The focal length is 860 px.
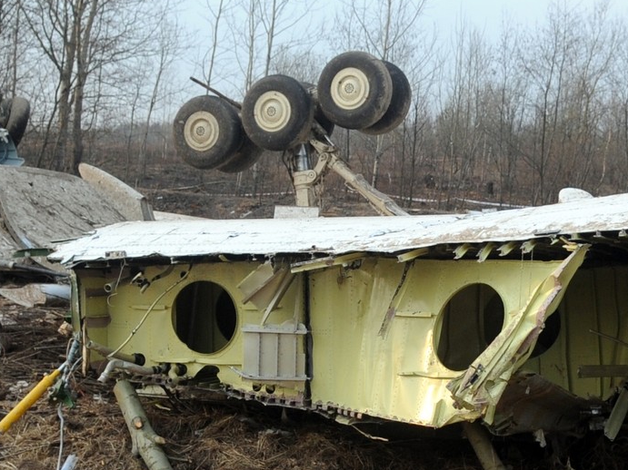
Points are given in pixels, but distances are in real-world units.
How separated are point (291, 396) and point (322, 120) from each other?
5.48m

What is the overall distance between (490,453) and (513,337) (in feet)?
5.78

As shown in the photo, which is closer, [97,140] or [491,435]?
[491,435]

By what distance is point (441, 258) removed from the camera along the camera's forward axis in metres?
6.76

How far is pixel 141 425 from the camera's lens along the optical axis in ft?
26.4

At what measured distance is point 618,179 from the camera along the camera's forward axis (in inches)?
1178

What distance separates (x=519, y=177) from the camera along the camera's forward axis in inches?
1154

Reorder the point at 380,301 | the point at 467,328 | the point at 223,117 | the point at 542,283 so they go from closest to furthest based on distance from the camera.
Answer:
the point at 542,283
the point at 380,301
the point at 467,328
the point at 223,117

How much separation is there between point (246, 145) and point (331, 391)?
5389mm

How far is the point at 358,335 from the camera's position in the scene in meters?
7.35

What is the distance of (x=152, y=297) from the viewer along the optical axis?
9.02 metres

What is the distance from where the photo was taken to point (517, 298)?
6152 mm

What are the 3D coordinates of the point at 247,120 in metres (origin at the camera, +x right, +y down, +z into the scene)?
(-0.89, -1.54, 11.67)

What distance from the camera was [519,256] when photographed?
21.4 feet

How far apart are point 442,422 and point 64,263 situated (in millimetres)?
4416

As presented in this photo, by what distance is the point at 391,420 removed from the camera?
6.94 m

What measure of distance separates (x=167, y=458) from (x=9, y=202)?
649 cm

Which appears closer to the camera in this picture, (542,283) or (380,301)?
(542,283)

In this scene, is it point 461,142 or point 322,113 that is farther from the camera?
point 461,142

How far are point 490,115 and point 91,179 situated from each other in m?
17.6

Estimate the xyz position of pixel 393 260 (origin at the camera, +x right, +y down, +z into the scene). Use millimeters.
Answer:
(659, 213, 7093)

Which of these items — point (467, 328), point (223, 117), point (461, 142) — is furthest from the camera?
point (461, 142)

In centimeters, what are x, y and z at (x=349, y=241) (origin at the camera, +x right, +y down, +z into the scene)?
(30, 6, 733)
